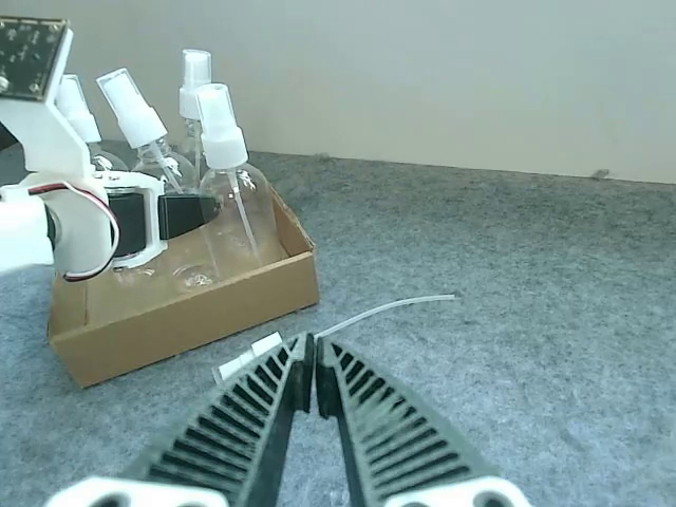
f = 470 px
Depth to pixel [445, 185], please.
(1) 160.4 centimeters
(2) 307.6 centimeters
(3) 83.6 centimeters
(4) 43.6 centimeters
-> (4)
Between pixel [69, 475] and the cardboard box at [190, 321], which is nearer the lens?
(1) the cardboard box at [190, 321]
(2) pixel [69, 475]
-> (2)
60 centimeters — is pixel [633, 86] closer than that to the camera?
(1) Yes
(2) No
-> (1)
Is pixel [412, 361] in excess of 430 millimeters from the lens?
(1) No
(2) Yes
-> (1)
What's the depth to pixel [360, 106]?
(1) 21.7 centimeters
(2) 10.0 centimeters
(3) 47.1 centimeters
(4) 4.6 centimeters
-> (3)
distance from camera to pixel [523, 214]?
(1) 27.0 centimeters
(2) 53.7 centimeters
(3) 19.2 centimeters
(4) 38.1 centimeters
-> (4)
